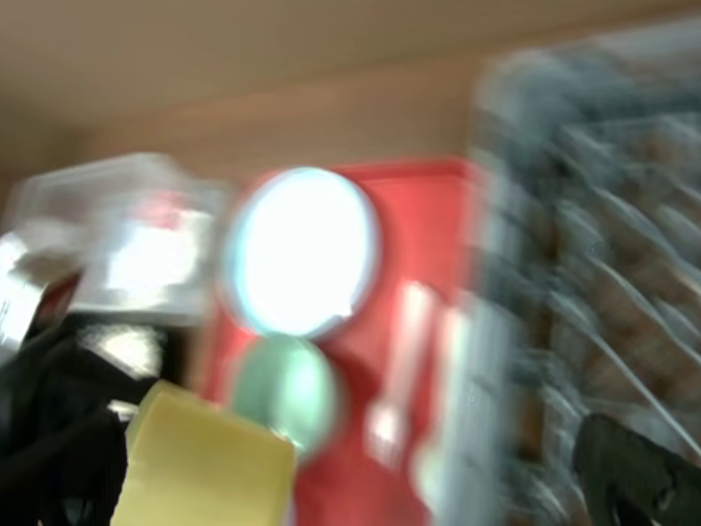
Give the depth of the spot at pixel (276, 390) relative to the camera. A rough figure will do. Write numbers in words. Eighteen inches.
What's the depth of the spot at pixel (281, 316) in this frame? A rough figure will do. Write numbers in words. Twenty inches.
Which has the larger depth value, the spot at pixel (266, 415) or the spot at pixel (161, 86)? The spot at pixel (161, 86).
What is the direct line distance between the spot at pixel (354, 24) and the spot at pixel (266, 415)? A rough figure will do. Write numbers in words. Fifteen inches.
Is it the case that the spot at pixel (381, 458) is closer to the camera than the spot at pixel (643, 133)? No.
